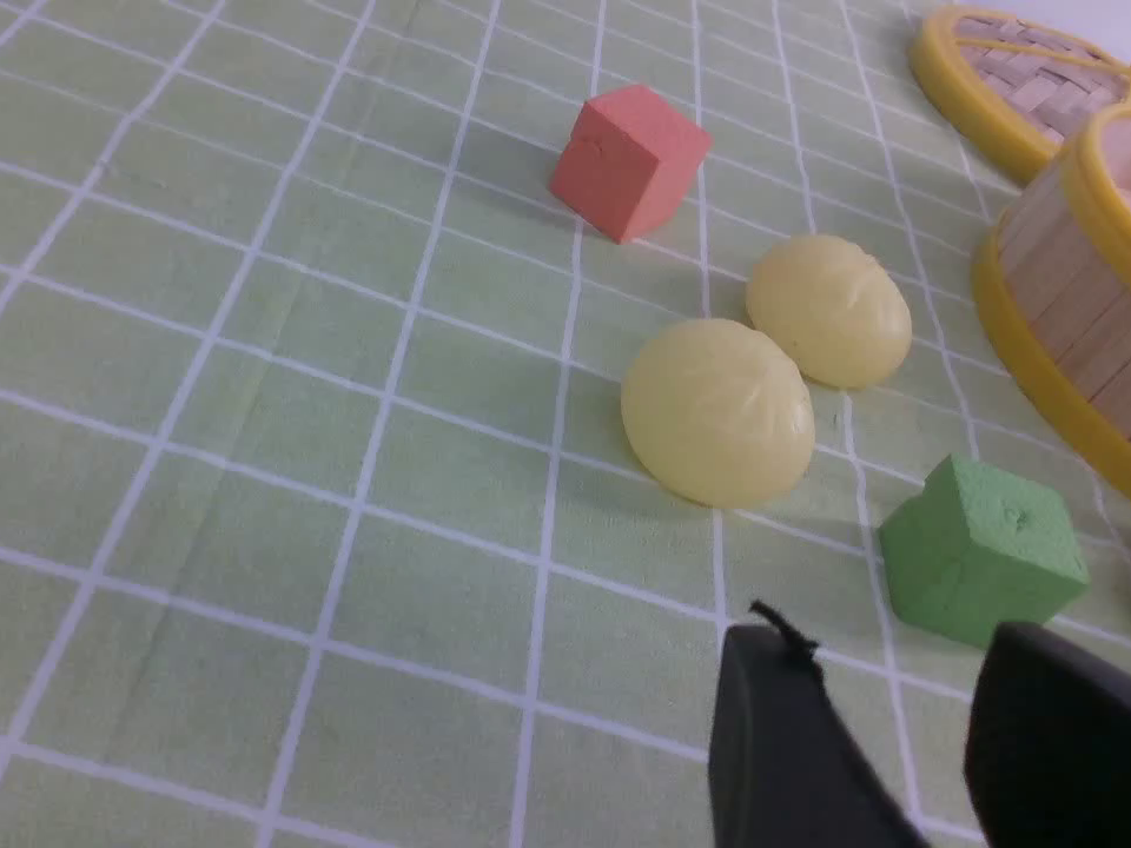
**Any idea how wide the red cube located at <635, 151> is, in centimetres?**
4.7 centimeters

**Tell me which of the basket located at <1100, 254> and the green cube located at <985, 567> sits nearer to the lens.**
The green cube

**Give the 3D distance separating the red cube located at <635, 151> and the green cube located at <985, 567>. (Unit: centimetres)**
16.7 centimeters

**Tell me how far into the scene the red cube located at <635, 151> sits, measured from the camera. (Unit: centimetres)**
34.9 centimeters

